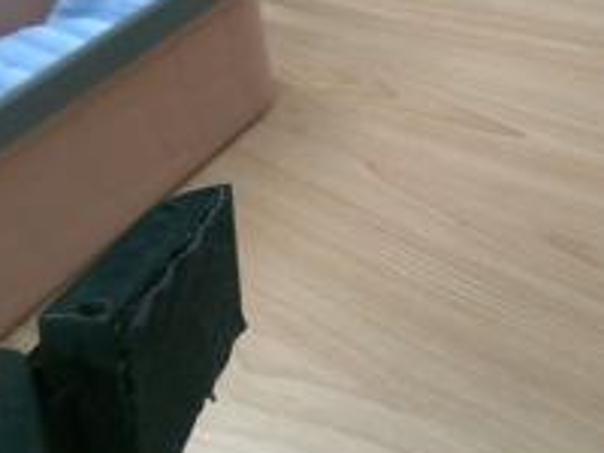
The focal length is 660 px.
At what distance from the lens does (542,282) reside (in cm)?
24.1

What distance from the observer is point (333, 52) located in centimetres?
36.9

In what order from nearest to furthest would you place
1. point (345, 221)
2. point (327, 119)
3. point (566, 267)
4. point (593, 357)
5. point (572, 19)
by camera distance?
point (593, 357)
point (566, 267)
point (345, 221)
point (327, 119)
point (572, 19)

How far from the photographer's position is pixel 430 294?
0.25 m

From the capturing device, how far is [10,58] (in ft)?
1.22

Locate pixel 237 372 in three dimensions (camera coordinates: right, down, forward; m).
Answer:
(-0.021, 0.051, 0.243)

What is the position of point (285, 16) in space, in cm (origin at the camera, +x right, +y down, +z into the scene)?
(-0.9, -13.0, 40.4)

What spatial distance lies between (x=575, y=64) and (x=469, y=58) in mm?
57

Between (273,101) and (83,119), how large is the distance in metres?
0.12

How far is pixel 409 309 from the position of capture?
9.67 inches

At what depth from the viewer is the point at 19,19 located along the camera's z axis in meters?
0.41

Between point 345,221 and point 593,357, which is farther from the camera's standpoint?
point 345,221

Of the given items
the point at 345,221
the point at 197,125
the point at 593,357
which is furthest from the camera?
the point at 197,125

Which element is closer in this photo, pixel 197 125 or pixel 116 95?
pixel 116 95

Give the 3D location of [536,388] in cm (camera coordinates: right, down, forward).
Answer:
(7.9, 5.5, 21.5)

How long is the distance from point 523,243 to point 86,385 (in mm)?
216

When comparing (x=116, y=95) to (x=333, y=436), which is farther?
(x=116, y=95)

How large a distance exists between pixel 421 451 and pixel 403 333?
0.04 metres

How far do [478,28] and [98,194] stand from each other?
22.3 cm

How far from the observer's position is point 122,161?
0.912 feet

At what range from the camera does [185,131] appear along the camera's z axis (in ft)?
0.98

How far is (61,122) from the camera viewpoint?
246 mm

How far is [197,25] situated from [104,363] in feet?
0.75
